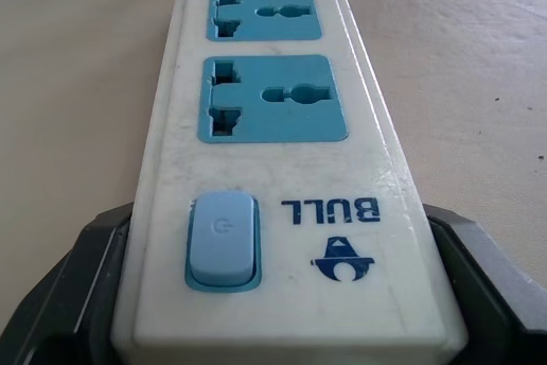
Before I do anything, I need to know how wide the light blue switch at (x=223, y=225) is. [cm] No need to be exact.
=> 1 centimeter
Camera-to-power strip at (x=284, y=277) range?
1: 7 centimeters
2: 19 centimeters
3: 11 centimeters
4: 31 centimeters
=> 1
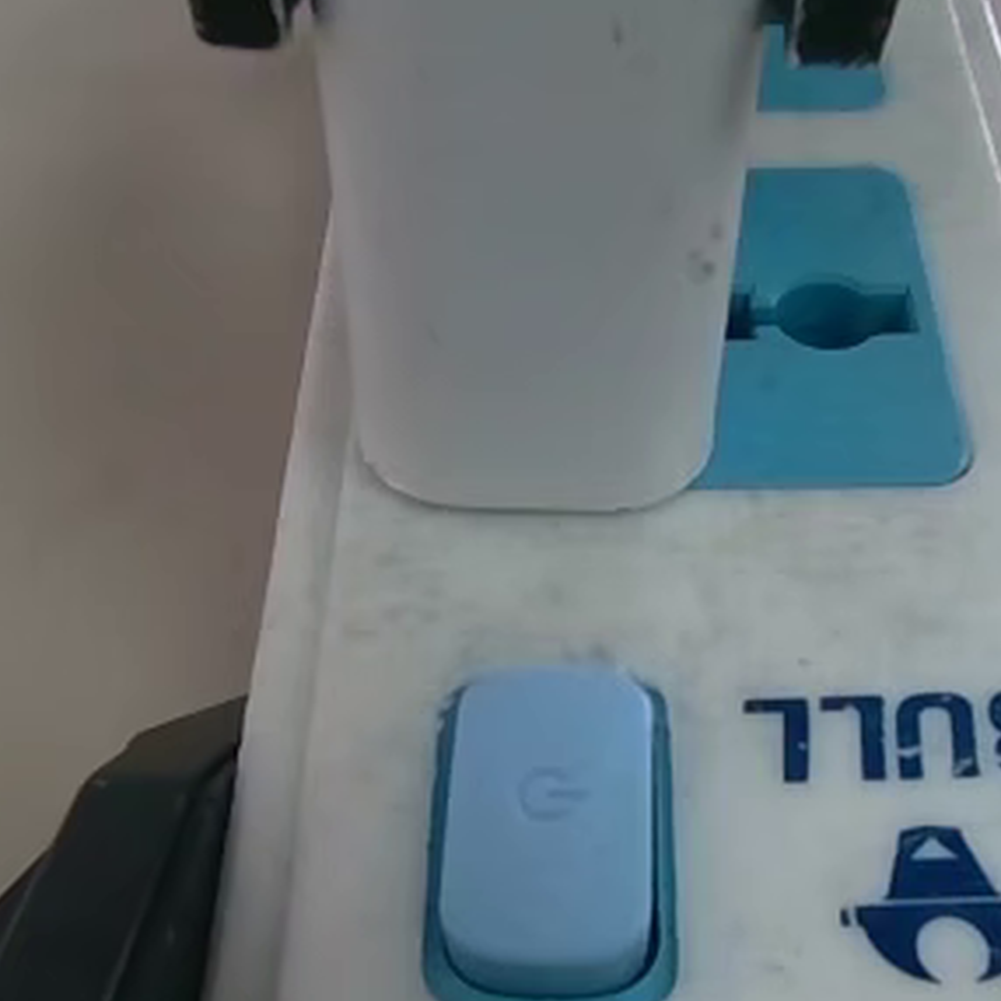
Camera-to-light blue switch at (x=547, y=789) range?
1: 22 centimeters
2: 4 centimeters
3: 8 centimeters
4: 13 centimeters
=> 3
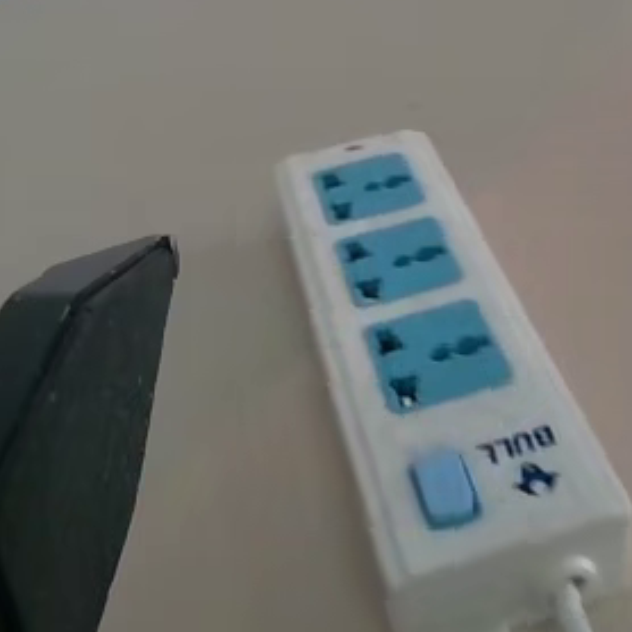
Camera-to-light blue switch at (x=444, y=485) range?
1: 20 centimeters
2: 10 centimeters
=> 1
